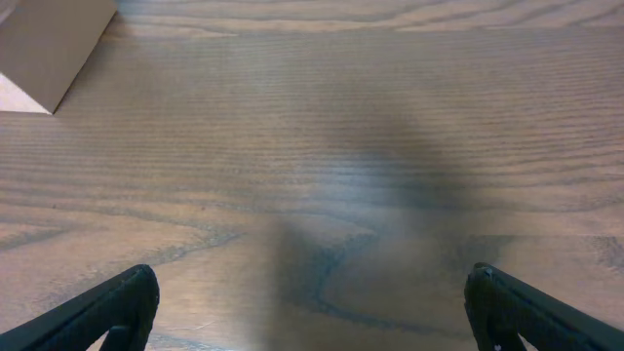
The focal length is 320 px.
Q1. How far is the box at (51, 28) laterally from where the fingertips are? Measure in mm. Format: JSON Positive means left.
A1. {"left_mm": 195}

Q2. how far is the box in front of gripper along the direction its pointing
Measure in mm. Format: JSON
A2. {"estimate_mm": 187}

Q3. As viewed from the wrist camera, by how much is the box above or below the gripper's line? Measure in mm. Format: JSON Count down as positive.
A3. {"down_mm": -73}

